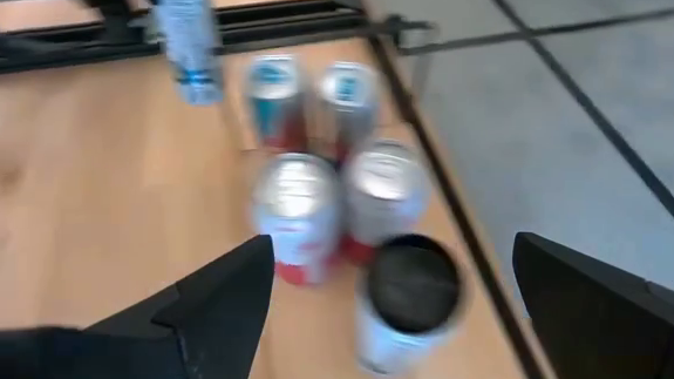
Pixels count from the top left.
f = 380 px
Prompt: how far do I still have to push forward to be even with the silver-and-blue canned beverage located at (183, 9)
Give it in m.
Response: Roughly 0.278 m.

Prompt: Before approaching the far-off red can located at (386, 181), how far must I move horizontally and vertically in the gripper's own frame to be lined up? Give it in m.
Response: The sideways and vertical offset from the gripper's axis to the far-off red can located at (386, 181) is 0.012 m to the right and 0.032 m down.

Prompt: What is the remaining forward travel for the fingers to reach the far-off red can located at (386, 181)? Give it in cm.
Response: Still 15.7 cm.

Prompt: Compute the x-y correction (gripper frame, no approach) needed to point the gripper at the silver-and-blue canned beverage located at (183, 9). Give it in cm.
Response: You'd move 16.3 cm to the left and 8.9 cm up.

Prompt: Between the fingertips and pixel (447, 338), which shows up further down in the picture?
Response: In the picture, pixel (447, 338) appears further down.

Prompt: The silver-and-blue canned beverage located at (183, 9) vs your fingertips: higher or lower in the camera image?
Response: In the camera image, the silver-and-blue canned beverage located at (183, 9) appears higher than the fingertips.

